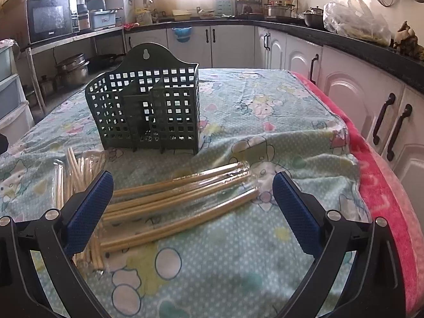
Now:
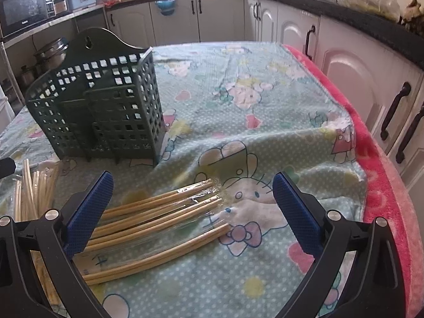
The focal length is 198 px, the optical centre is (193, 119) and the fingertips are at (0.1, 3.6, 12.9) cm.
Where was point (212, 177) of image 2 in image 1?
[242, 160]
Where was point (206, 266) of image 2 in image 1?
[243, 220]
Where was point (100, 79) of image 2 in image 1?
[153, 84]
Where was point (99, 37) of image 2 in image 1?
[155, 50]
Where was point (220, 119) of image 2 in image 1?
[244, 124]
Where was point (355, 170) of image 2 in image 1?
[349, 158]
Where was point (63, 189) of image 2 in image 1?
[112, 171]
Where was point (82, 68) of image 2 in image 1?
[136, 74]
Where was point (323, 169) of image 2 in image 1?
[324, 156]
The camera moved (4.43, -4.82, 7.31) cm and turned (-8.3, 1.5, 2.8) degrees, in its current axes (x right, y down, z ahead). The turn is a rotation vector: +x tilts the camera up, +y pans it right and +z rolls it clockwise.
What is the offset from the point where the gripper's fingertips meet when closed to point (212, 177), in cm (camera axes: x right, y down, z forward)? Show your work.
Same point in image 1: (242, 160)
Lens distortion: small
Without the rotation = (242, 160) rotated by (8.3, -1.5, -2.8) degrees = (237, 128)
Disparity in y = 128 - 177 = -49 px
Pixels from centre = 128 - 119 = 9 px
Depth = (focal length * move down - pixels from centre * move ahead) / disparity = (198 * (-4.82) - 9 * 7.31) / (-49) = (-954.36 - 65.79) / (-49) = -1020.15 / (-49) = 20.8 cm
Right of the camera ~ 2.0 cm
Down from the camera ~ 6.3 cm
Offset = (right, down, depth) - fingertips = (2.0, 6.3, 20.8) - (0.1, 3.6, 12.9) = (1.9, 2.7, 7.9) cm
Between the fingers? no
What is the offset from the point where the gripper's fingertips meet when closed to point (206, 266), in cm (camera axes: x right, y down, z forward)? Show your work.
Same point in image 1: (243, 220)
Lens distortion: too large to triangulate
Depth by eye ~ 13.5 cm
Right of the camera ~ 1.1 cm
Down from the camera ~ 12.7 cm
Offset = (right, down, depth) - fingertips = (1.1, 12.7, 13.5) - (0.1, 3.6, 12.9) = (1.0, 9.1, 0.6) cm
Between the fingers? no
